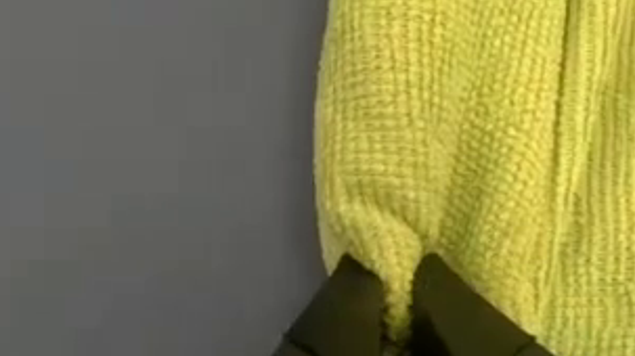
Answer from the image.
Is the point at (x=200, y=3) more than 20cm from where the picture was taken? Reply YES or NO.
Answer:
NO
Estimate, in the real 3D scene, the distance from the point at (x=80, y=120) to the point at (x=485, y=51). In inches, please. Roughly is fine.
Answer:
About 3in.
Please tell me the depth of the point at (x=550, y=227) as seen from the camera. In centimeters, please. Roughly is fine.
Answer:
I'd estimate 11cm.
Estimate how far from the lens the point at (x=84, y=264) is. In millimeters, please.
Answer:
Estimated at 117mm.
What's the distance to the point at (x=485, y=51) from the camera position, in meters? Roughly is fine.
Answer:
Roughly 0.12m.
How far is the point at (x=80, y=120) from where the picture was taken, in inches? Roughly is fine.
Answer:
The camera is 5in from the point at (x=80, y=120).
